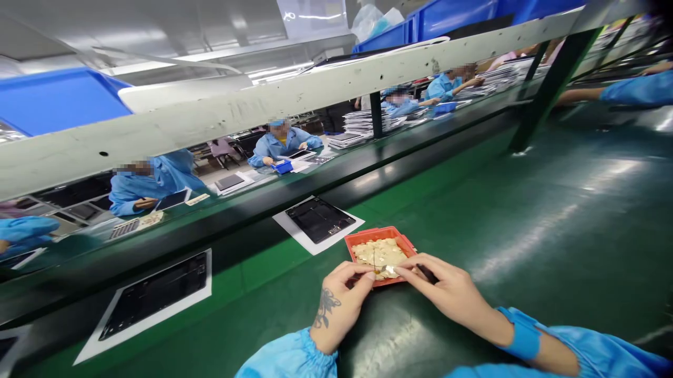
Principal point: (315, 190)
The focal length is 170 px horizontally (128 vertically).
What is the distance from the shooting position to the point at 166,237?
0.727 meters

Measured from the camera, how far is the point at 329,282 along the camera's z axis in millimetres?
244

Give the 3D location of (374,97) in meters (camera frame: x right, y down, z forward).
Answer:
(0.352, -0.731, 0.993)

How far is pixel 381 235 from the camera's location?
1.433ft

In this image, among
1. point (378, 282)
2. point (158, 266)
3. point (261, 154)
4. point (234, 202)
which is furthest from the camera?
point (261, 154)

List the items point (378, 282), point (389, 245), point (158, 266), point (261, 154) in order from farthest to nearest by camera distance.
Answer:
1. point (261, 154)
2. point (158, 266)
3. point (389, 245)
4. point (378, 282)

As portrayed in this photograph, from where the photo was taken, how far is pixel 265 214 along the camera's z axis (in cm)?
70.0

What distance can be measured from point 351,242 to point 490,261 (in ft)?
0.875

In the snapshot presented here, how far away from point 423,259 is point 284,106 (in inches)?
13.21

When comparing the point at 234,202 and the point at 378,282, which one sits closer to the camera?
the point at 378,282

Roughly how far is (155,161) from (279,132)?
0.864m

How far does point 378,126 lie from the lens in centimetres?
112.2

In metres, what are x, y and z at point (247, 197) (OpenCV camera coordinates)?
(-0.396, 0.055, 0.986)

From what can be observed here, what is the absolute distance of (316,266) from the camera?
1.374 ft

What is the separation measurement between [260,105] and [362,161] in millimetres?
1109

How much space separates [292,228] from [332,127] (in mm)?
4761

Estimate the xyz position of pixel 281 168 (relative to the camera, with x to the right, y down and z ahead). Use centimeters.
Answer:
(-21.2, -18.4, 104.9)

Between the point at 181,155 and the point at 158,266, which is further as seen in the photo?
the point at 181,155

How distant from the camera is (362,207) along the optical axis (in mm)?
580

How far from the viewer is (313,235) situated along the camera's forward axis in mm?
516

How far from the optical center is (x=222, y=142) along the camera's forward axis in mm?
3939

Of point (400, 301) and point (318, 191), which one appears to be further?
point (318, 191)

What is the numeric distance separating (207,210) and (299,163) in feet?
2.120
